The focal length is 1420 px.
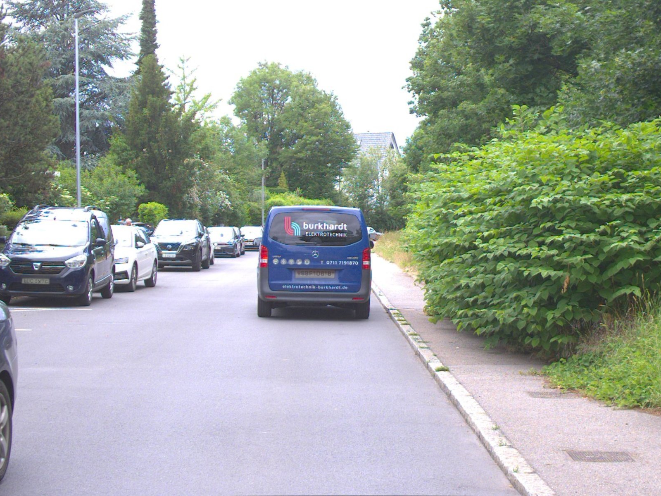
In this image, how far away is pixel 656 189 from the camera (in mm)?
14234

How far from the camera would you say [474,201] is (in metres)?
17.3

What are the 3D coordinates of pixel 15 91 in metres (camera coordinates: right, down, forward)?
(-6.56, -3.23, 29.51)

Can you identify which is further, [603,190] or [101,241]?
[101,241]

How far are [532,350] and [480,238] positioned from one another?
1.41 meters

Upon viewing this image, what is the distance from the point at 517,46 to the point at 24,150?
14316mm

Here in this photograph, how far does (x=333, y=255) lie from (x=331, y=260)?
0.28 feet

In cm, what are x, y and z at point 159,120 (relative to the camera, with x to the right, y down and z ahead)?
(-835, -615, 6909)

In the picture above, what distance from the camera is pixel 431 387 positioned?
541 inches

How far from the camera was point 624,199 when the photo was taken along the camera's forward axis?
13.8 m

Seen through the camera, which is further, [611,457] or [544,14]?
[544,14]

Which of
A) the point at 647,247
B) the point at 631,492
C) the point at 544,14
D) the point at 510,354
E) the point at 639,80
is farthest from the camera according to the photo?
the point at 544,14

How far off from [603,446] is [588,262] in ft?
13.0

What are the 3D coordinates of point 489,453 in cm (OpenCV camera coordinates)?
(109, 140, 974)

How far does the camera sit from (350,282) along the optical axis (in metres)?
22.2

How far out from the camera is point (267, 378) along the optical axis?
1427 centimetres

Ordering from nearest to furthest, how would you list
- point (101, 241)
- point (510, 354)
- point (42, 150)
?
1. point (510, 354)
2. point (101, 241)
3. point (42, 150)

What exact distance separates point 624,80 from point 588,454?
11.7m

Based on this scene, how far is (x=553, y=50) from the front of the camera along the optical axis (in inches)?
1079

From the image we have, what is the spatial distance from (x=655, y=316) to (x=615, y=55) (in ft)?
32.7

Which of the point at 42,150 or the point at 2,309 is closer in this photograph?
the point at 2,309

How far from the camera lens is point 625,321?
14.1 m

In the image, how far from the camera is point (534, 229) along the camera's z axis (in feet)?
48.8
